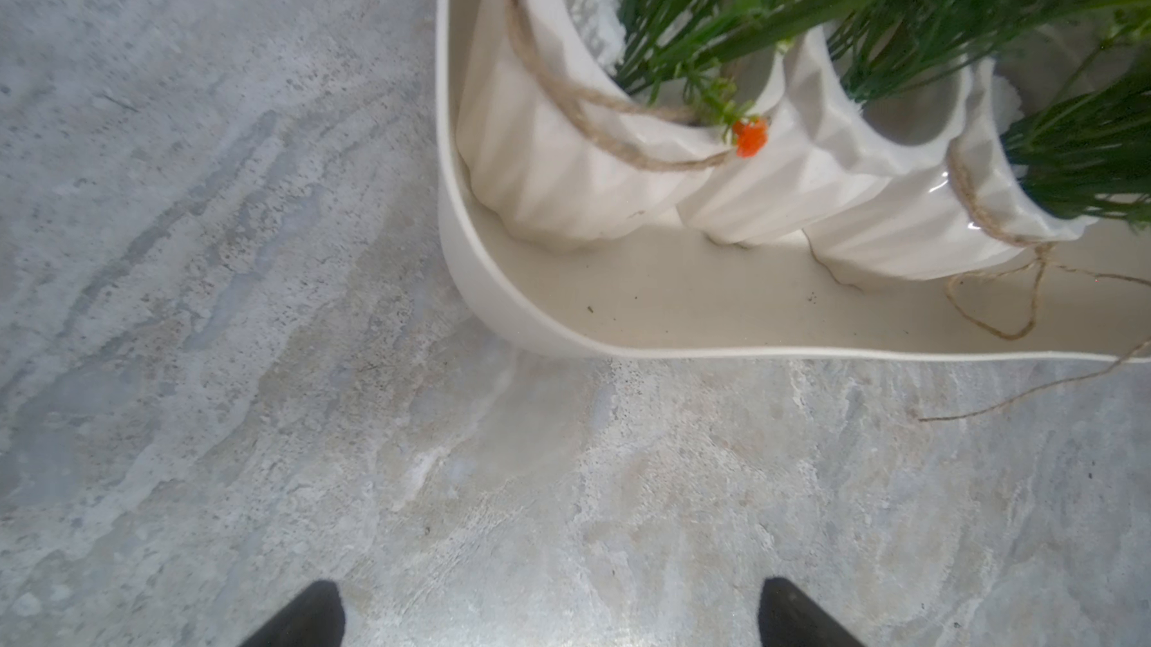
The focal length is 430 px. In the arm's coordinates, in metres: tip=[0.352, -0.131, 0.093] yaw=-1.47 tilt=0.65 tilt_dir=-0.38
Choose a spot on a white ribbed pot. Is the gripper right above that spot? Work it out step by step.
White ribbed pot: at (566, 196)
Spot straight below the gripper: (485, 510)
Offset right in the image ≈ 0.013 m
Offset up in the image ≈ 0.098 m
Image right, in the arm's axes = (cos(yaw), sin(yaw)) = (cos(-1.47), sin(-1.47)) = (0.101, -0.995)
Image up, in the arm's axes = (-sin(yaw), cos(yaw)) = (0.995, 0.101)
Move = offset right × image right + offset up × image up = 0.013 × (0.101, -0.995) + 0.098 × (0.995, 0.101) = (0.099, -0.003) m
New position = tip + move = (0.352, -0.131) + (0.099, -0.003) = (0.451, -0.134) m
Distance to move = √(0.099² + (-0.003)²) = 0.099 m
Lined up (within 0.02 m)? 0.099 ≥ 0.02, so no
